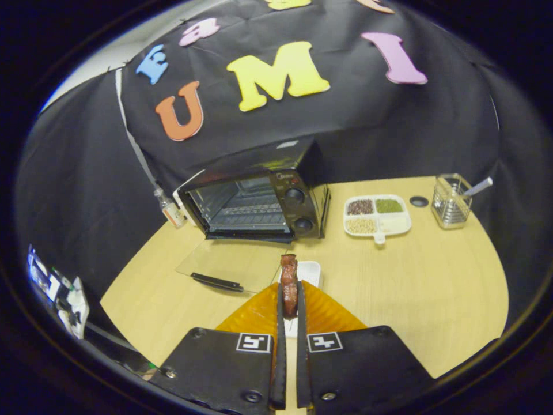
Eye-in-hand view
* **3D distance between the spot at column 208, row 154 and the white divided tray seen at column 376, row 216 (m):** 0.749
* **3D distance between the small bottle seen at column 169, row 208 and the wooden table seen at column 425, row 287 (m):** 0.811
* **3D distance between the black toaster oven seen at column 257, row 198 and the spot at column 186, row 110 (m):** 0.625
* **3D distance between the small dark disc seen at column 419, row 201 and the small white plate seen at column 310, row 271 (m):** 0.366
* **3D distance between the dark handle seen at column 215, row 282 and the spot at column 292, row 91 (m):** 0.707
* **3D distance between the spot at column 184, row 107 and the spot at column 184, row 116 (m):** 0.053
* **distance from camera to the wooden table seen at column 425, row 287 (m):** 0.200
